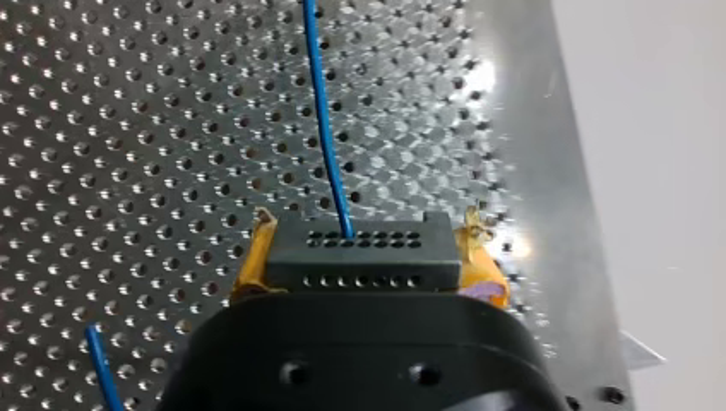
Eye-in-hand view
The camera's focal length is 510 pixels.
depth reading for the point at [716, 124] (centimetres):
34.5
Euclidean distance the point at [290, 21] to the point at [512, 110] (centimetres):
15.4
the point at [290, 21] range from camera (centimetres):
32.8
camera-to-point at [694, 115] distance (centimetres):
34.4
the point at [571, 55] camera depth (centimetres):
34.1
